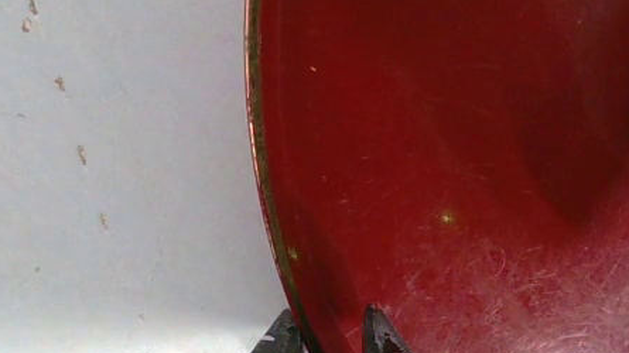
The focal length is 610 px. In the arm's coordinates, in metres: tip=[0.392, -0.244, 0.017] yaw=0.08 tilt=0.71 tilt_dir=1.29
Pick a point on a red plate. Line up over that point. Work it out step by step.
Red plate: pixel (443, 191)
Going straight down, the gripper lands at: (334, 325)
Offset right in the image ~ 0.029 m
Offset up in the image ~ 0.032 m
Image right, in the arm's axes = (cos(yaw), sin(yaw)) = (cos(0.08), sin(0.08)) = (0.997, 0.080)
Image up, in the arm's axes = (-sin(yaw), cos(yaw)) = (-0.080, 0.997)
Move = offset right * image right + offset up * image up = 0.029 * (0.997, 0.080) + 0.032 * (-0.080, 0.997) = (0.026, 0.034) m
New position = tip + move = (0.392, -0.244) + (0.026, 0.034) = (0.418, -0.210) m
Length of the move = sqrt(0.026**2 + 0.034**2) = 0.043 m
Lined up to begin with (within 0.02 m)? 0.043 >= 0.02, so no
